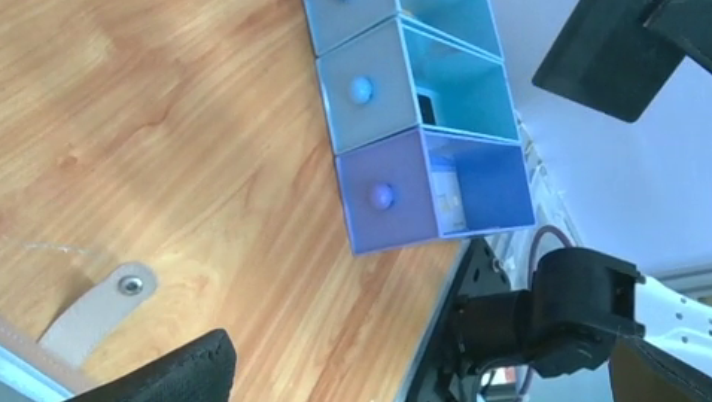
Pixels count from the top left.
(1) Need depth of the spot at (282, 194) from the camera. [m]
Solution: 0.429 m
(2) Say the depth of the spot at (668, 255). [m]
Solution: 0.784 m
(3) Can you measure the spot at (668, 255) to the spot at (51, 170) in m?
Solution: 0.719 m
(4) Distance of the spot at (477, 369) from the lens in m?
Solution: 0.522 m
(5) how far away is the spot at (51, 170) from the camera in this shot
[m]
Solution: 0.317 m
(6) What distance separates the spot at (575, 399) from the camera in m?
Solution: 0.700 m
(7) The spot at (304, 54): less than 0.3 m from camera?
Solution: no
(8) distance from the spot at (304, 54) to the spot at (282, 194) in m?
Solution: 0.114 m
